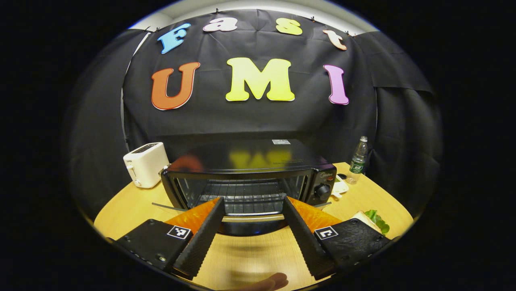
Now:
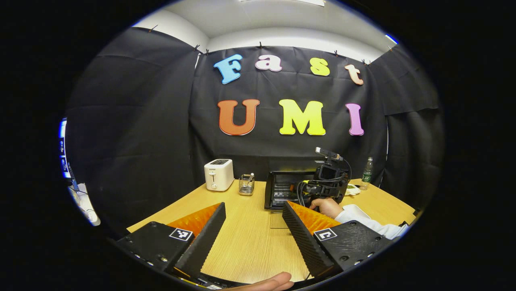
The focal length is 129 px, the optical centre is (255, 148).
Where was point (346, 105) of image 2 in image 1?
[324, 66]
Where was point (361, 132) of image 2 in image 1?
[345, 101]
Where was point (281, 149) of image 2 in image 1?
[230, 122]
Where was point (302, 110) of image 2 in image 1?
[260, 70]
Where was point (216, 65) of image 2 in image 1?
[160, 38]
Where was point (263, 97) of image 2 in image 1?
[206, 59]
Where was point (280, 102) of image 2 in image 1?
[229, 61]
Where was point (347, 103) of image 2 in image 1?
[326, 65]
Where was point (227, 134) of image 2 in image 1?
[159, 109]
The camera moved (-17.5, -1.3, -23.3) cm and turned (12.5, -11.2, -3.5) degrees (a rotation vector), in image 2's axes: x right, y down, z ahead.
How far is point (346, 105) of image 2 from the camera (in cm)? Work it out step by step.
In image 1: (324, 66)
Lens distortion: too large to triangulate
Depth ~ 76.0 cm
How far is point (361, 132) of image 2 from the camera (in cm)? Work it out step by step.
In image 1: (345, 101)
Lens distortion: too large to triangulate
Depth ~ 72.1 cm
